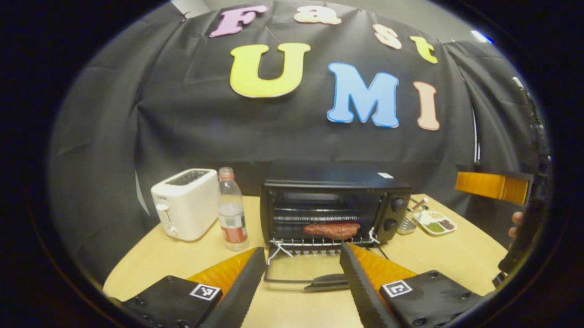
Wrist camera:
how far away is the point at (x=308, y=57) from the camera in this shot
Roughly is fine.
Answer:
24 inches
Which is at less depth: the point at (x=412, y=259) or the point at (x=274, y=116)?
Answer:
The point at (x=412, y=259)
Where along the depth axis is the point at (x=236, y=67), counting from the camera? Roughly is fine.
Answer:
23 inches
